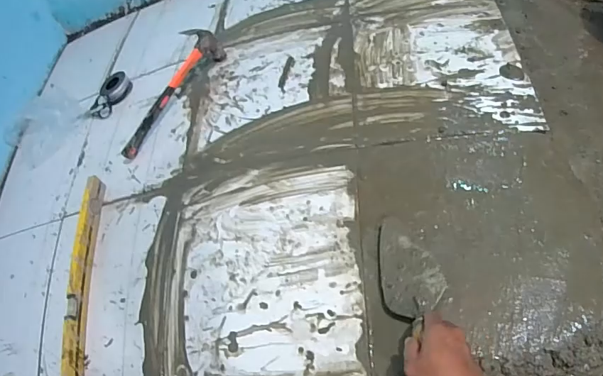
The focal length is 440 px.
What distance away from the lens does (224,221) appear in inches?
30.68

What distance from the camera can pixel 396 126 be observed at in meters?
0.785

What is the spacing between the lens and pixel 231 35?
1106 millimetres

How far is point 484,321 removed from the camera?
1.852 feet

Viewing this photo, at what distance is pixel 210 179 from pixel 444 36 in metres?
0.570

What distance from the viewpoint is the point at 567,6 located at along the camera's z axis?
94.2cm

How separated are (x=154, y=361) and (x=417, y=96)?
675mm

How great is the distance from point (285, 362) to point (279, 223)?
23.3 cm

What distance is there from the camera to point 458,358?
428mm

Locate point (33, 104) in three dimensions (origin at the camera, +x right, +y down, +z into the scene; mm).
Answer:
(-919, -326, 1274)

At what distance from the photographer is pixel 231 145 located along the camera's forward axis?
871mm

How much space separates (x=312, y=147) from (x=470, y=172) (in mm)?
285

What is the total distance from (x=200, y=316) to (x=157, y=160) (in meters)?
0.382

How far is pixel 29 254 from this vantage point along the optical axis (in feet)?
3.064

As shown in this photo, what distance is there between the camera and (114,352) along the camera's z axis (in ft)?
2.351

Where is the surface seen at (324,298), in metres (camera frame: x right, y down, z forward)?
(0.033, 0.166, 0.650)

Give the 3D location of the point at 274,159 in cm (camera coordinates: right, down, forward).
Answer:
(-5.0, -5.3, 82.0)
